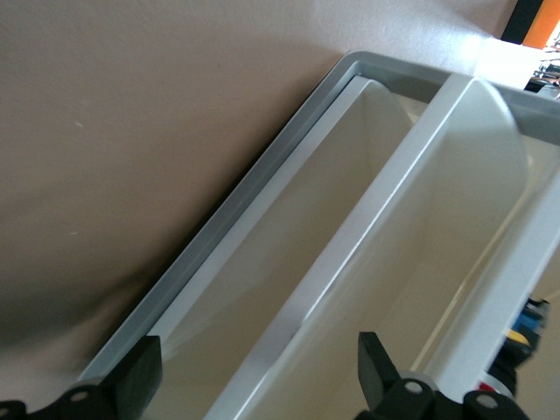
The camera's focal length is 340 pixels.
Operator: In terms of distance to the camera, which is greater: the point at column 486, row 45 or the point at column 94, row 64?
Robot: point at column 486, row 45
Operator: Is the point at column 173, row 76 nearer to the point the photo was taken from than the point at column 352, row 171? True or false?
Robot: true
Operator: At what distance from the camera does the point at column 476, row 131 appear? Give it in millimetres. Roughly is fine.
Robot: 207
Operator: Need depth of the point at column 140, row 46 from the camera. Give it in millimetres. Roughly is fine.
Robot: 133
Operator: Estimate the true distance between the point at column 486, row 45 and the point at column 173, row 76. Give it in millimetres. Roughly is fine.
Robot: 491
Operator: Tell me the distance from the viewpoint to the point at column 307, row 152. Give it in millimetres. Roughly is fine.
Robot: 214
